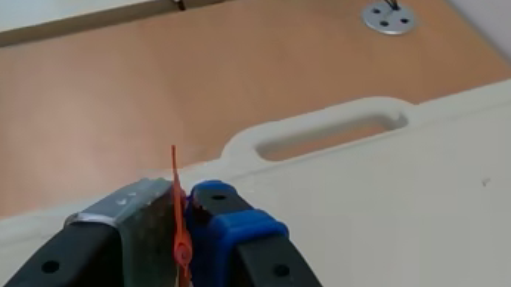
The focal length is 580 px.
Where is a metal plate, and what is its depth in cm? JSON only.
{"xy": [386, 21], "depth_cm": 79.6}
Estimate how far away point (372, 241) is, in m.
0.316
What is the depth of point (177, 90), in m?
0.716
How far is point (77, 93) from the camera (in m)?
0.717
